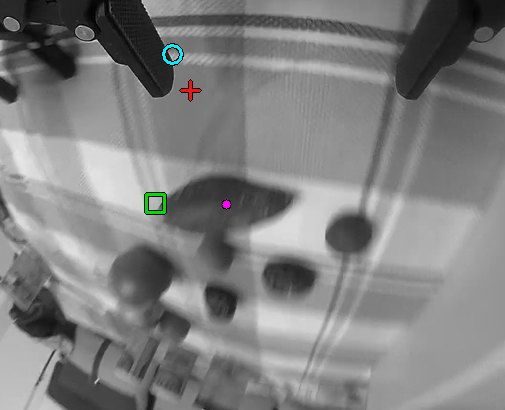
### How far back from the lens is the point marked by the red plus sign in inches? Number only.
6.5

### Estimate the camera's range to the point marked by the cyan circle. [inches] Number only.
6.0

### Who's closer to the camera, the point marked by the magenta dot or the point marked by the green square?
point marked by the magenta dot

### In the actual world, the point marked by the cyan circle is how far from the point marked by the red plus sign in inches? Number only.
1.0

